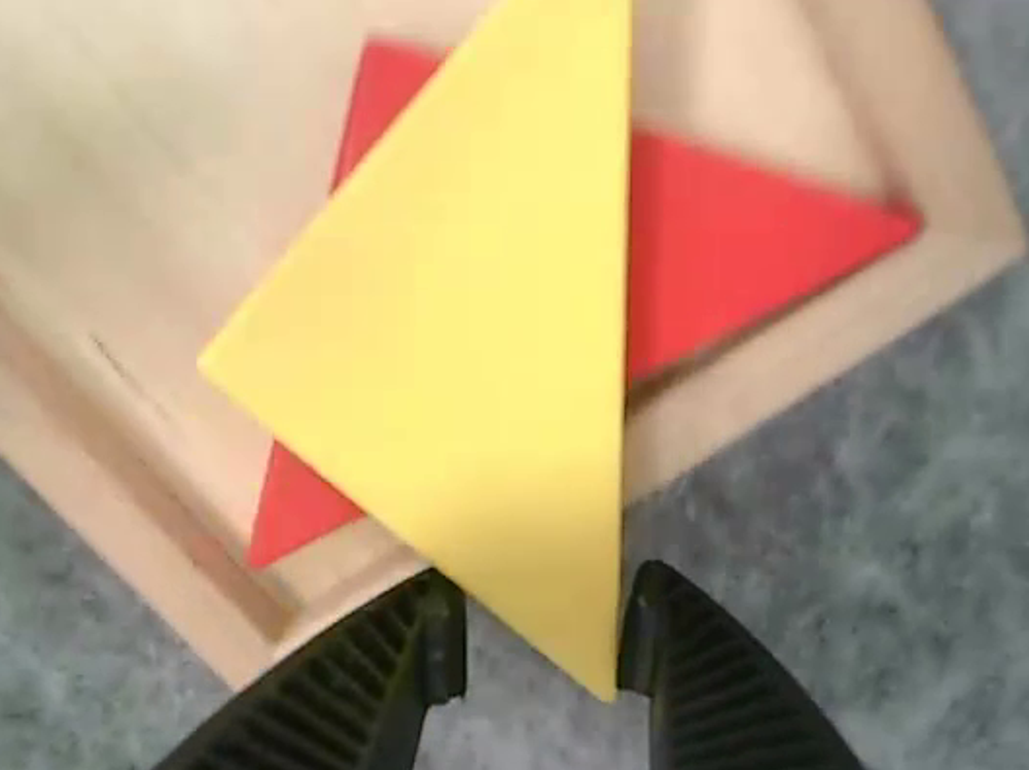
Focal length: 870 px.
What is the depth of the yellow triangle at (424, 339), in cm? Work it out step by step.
True span ≈ 5.2 cm
Endpoints: (217, 336), (625, 343)
Apparent span = √((625 − 217)² + (343 − 336)²) = 408 px
Distance from the camera = focal length × true span / apparent span = 870 × 5.2 / 408 = 11.1 cm
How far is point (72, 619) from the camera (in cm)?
13.5
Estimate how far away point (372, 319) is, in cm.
11.1
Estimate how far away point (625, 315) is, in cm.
12.0
